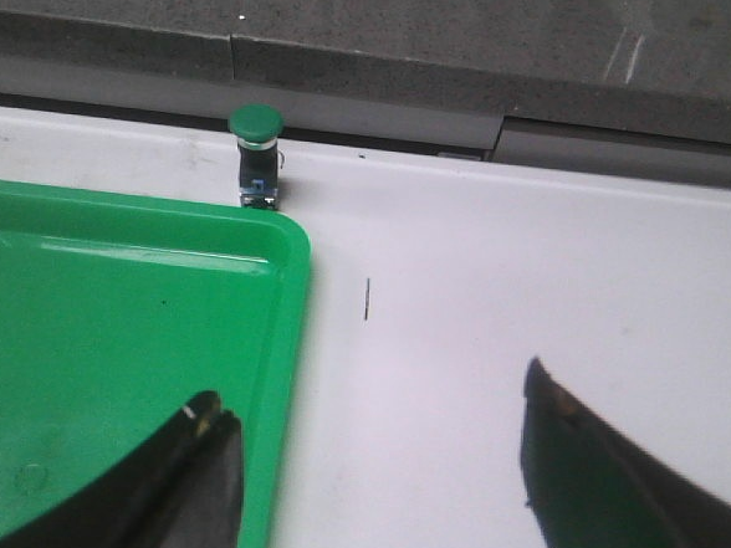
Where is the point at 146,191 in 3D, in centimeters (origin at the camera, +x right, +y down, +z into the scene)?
(-17.3, -6.5, 48.5)

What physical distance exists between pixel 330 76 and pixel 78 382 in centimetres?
28.9

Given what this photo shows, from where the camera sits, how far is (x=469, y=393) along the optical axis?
1.314 feet

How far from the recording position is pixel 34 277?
16.50 inches

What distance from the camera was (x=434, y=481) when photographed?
14.22 inches

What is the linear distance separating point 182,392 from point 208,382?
0.053 feet

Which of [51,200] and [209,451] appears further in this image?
[51,200]

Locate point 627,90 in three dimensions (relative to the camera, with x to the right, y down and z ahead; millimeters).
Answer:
(206, -145, 482)

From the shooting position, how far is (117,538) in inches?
2.72

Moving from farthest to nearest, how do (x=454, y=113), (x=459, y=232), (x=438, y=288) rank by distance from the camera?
(x=454, y=113)
(x=459, y=232)
(x=438, y=288)

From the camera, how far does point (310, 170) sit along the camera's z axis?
0.52m

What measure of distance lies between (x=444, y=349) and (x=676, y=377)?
0.16 metres

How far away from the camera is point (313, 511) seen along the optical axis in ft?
1.12

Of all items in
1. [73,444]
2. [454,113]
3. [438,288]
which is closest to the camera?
[73,444]

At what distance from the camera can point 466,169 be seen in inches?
21.38

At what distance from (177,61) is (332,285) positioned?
0.22 metres

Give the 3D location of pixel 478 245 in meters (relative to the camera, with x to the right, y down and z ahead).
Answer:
(0.090, -0.023, 0.487)

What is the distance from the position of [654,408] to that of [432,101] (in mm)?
282

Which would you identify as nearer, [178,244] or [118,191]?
[178,244]

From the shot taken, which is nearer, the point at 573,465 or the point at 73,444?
the point at 573,465

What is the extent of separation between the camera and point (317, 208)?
49.4 cm

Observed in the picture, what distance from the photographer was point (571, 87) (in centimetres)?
48.3

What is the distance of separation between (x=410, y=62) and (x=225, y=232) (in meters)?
0.19
